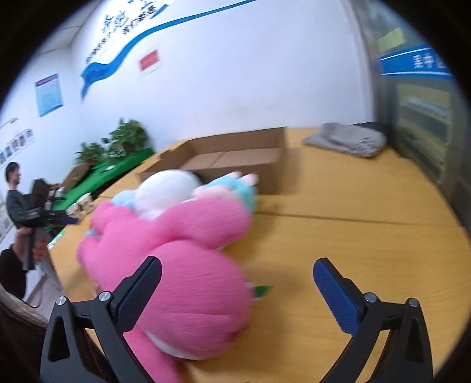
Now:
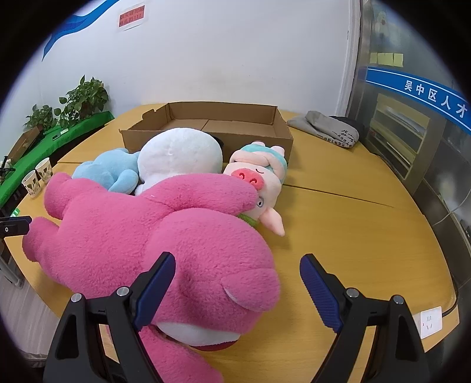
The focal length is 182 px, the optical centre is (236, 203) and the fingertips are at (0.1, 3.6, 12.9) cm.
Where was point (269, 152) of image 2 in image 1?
[228, 184]
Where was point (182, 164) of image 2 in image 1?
[159, 203]
